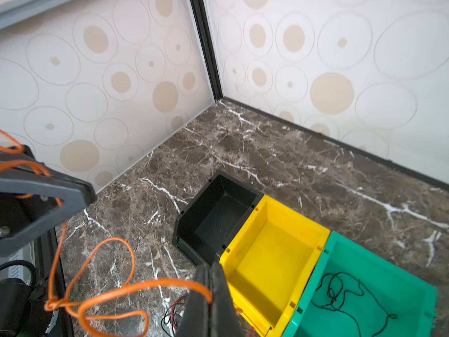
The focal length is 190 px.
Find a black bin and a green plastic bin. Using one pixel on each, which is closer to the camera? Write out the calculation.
Black bin: pixel (211, 220), depth ≈ 44.8 cm
Green plastic bin: pixel (405, 295), depth ≈ 25.4 cm
Compare the depths: 25.4 < 44.8
Closer: green plastic bin
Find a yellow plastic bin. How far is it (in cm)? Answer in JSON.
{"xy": [270, 257], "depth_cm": 36.8}
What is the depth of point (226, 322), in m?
0.060
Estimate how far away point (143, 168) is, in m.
0.628
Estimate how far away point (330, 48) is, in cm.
41.9
